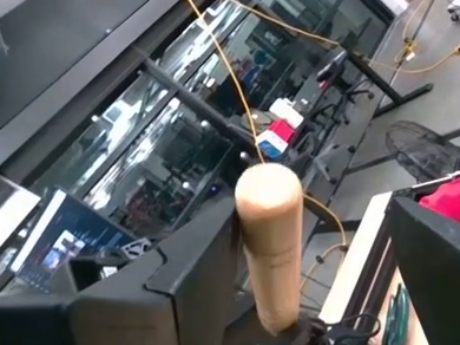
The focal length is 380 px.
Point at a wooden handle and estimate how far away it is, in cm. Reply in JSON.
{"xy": [269, 186], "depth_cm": 9.1}
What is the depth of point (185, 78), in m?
3.811
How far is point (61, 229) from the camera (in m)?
1.184
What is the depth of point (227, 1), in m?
4.040
